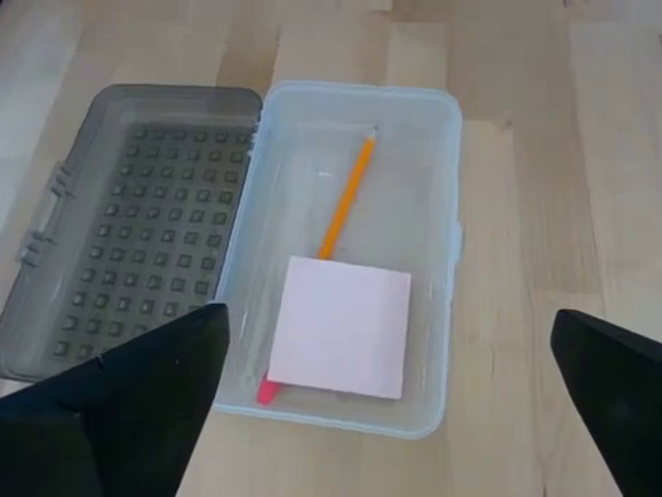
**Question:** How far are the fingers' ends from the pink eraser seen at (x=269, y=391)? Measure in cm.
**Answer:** 17.1 cm

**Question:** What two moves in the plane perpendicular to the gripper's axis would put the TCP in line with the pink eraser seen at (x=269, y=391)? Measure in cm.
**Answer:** left: 5.8 cm / down: 10.8 cm

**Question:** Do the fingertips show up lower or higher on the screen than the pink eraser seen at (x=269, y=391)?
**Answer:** higher

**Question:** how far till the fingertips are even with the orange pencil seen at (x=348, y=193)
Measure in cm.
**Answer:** 20.8 cm

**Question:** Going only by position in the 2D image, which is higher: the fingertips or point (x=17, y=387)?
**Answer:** the fingertips

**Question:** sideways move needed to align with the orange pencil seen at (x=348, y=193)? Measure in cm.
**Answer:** left: 1.3 cm

